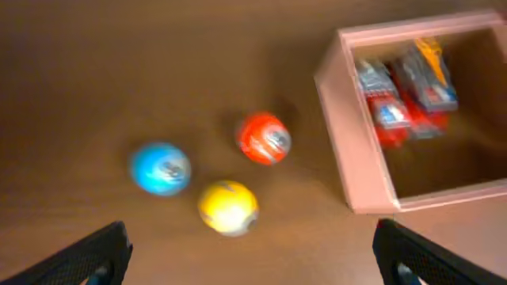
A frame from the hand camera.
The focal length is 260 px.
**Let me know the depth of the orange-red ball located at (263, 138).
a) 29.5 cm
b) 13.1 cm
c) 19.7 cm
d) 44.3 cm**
a

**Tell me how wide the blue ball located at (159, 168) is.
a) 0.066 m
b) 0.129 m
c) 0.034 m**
a

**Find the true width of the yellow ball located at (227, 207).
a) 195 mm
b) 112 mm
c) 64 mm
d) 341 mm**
c

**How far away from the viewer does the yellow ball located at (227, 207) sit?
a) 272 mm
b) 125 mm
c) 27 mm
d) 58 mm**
a

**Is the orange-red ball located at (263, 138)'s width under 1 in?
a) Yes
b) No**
b

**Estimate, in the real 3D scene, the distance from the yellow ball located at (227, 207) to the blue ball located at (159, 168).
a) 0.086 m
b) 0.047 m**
a

